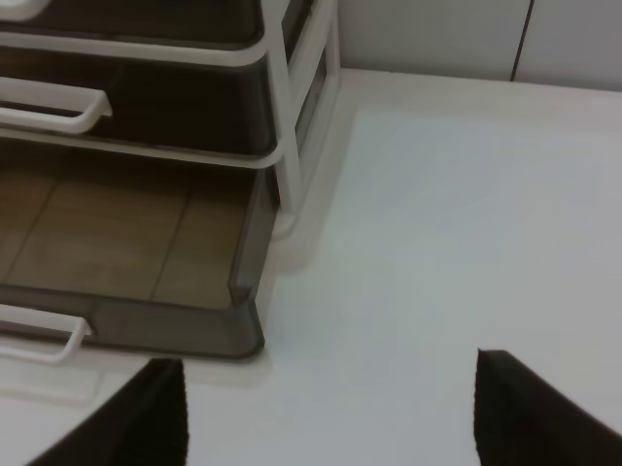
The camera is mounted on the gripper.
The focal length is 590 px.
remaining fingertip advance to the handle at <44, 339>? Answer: Roughly 28.6 centimeters ahead of the tips.
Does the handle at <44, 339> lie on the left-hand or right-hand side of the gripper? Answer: From what I can see, left.
